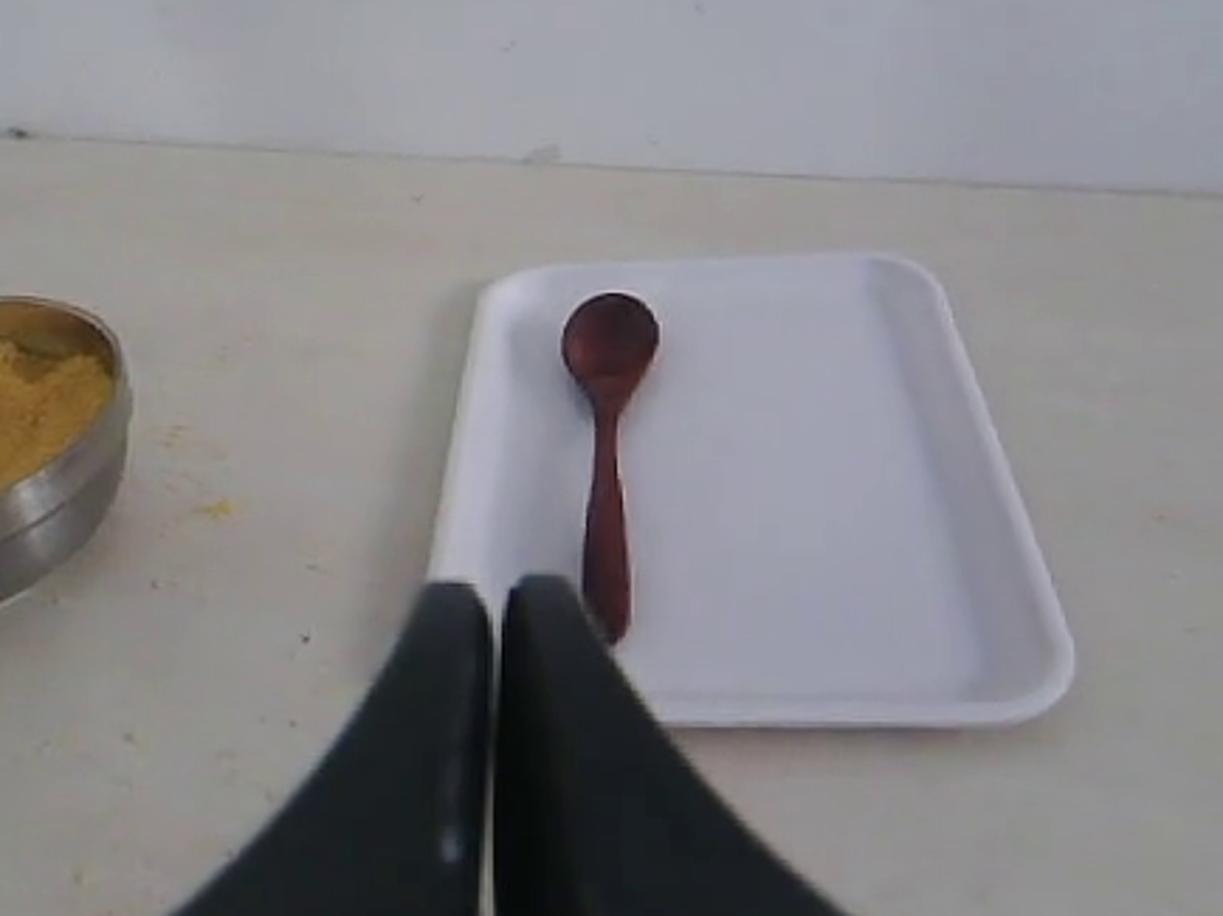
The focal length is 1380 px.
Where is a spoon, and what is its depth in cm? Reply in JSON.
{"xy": [612, 331], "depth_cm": 56.7}
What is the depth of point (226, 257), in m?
0.682
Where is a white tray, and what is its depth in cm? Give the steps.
Position in the image: (832, 548)
Endpoints: (446, 490), (1015, 490)
Apparent span = 1015 - 446 = 569 px
Physical span: about 19.5 cm
Depth = focal length * physical span / apparent span = 1380 * 19.5 / 569 = 47.3 cm
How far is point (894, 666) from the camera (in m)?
0.422
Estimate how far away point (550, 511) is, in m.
0.496
